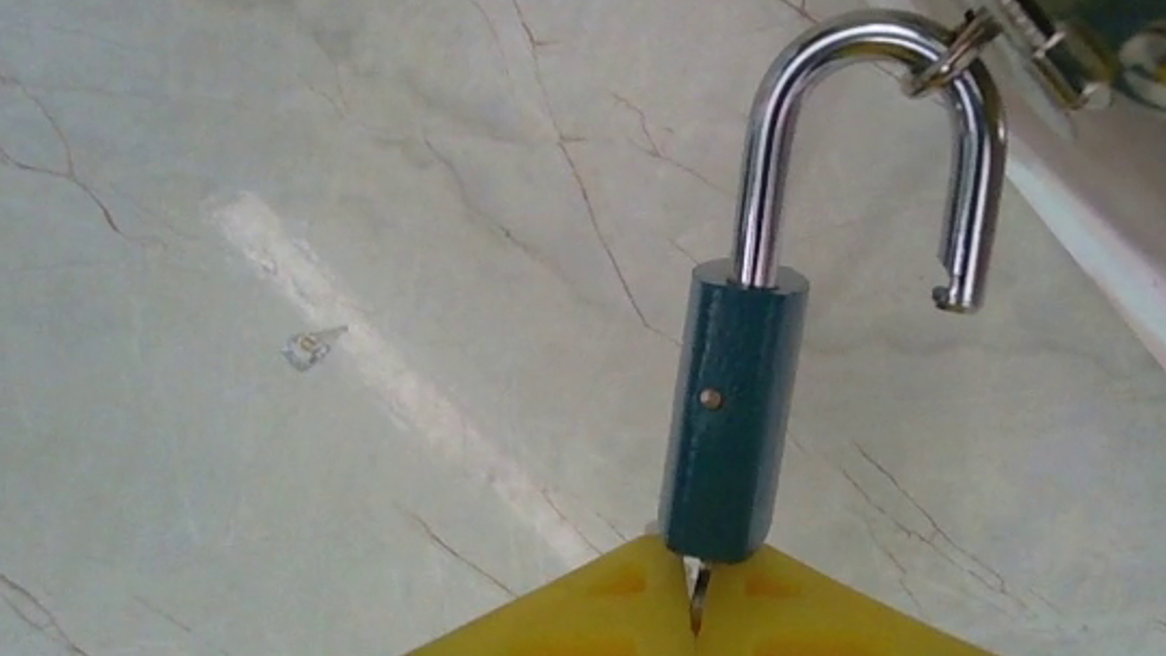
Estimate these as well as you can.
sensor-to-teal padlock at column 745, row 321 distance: 7.7 centimetres.
